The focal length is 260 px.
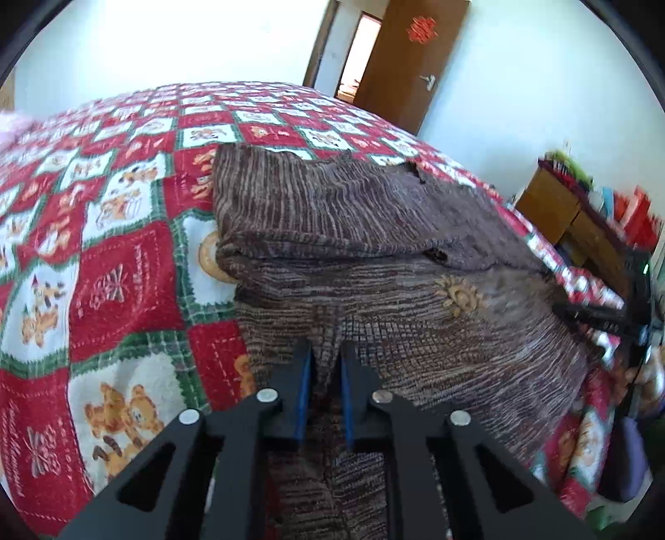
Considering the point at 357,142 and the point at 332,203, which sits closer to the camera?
the point at 332,203

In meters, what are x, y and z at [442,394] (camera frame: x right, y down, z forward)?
(0.064, 0.060, 0.119)

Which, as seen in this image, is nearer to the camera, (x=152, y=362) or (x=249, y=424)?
(x=249, y=424)

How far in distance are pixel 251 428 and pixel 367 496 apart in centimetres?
6.8

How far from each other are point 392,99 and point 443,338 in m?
2.721

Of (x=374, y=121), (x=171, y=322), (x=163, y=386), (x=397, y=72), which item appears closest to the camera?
(x=163, y=386)

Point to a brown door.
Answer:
(412, 58)

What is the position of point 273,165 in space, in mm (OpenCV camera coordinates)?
(-49, -113, 223)

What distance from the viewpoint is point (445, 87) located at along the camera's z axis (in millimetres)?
1587

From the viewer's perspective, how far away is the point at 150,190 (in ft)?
0.607

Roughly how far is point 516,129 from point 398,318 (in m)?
2.137

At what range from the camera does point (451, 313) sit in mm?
171

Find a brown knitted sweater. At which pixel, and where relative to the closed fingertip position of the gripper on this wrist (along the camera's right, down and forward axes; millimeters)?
(374, 233), offset (40, -76, 71)

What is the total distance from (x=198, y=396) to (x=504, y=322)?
233 mm

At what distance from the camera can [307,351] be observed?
10.4 cm

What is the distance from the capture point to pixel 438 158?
534 mm

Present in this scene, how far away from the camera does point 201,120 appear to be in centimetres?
32.8

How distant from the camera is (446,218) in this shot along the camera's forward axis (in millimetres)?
269

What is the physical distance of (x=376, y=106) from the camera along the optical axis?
7.226 feet
